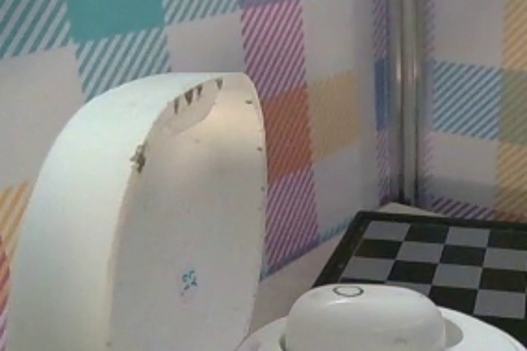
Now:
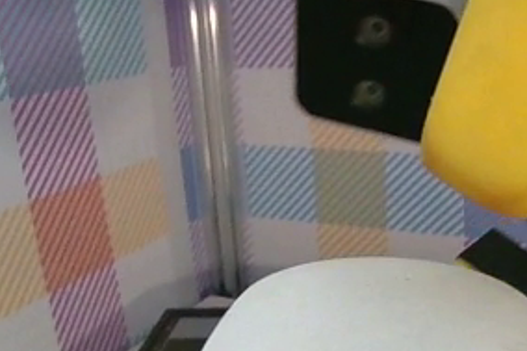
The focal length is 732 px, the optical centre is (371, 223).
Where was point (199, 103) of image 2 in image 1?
[396, 18]
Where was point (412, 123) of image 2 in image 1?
moved
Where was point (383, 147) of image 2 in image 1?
out of view
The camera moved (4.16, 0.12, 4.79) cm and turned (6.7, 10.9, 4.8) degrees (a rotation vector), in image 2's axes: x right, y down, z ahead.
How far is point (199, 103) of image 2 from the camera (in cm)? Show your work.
Same point in image 1: (396, 18)
Lens distortion: small
Without the rotation = (396, 18) rotated by (-6.7, -10.9, -4.8) degrees = (243, 110)
Parallax in x = 243 − 199 = 44 px
Pixels from centre = 243 − 371 = -128 px
Depth = (focal length × move right − pixels from centre × move ahead) / parallax = (732 × 4.16 − (-128) × 4.79) / 44 = (3045.12 − (-613.12)) / 44 = 3658.24 / 44 = 83.1 cm
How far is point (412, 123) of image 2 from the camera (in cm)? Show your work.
Same point in image 1: it moved, so can't triangulate
Depth ≈ 18.7 cm
